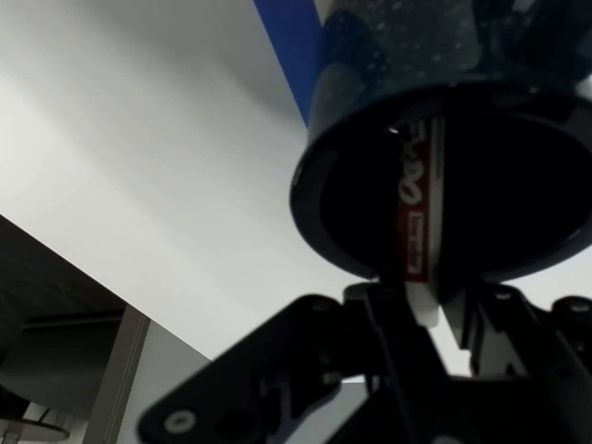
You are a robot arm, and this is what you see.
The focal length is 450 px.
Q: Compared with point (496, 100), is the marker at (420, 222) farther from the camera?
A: Yes.
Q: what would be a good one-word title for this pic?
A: gripping
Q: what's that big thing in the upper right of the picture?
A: it's a dark teal speckled cup.
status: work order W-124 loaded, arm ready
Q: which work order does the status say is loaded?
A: work order W-124
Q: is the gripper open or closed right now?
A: it looks closed around something thin and white.
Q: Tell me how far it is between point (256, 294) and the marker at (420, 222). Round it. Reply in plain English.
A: Taking depth into account, point (256, 294) and the marker at (420, 222) are 28 cm apart.
